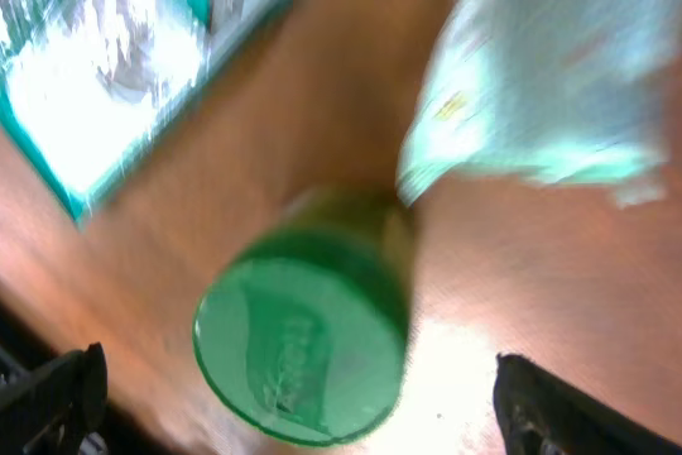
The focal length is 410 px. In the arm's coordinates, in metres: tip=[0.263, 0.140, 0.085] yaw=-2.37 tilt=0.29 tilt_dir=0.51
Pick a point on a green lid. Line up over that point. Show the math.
Green lid: pixel (302, 333)
Where the gripper would land: (310, 327)
Gap right in the image: about -0.002 m
Gap up in the image: about -0.002 m
Image right, in the arm's axes = (cos(yaw), sin(yaw)) = (cos(-2.37), sin(-2.37)) = (-0.717, -0.697)
Image up, in the arm's axes = (-sin(yaw), cos(yaw)) = (0.697, -0.717)
Move = gap right * image right + gap up * image up = -0.002 * (-0.717, -0.697) + (-0.002) * (0.697, -0.717) = (0.000, 0.003) m
Target = tip + move = (0.263, 0.140) + (0.000, 0.003) = (0.263, 0.143) m
Distance to move = sqrt(0.000^2 + 0.003^2) = 0.003 m
Lined up to begin with (within 0.02 m)? 0.003 < 0.02, so yes
